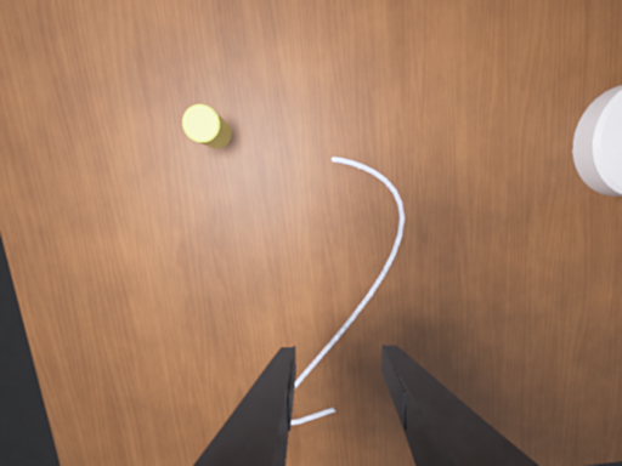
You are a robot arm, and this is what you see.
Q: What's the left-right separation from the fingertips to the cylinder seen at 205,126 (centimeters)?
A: left 8.3 cm
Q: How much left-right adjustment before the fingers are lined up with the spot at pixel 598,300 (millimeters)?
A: right 241 mm
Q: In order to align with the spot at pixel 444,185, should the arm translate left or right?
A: right
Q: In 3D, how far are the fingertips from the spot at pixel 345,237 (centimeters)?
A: 12.1 cm
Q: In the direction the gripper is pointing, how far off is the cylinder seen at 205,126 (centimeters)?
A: 6.7 cm
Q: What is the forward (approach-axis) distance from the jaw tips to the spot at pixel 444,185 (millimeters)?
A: 115 mm
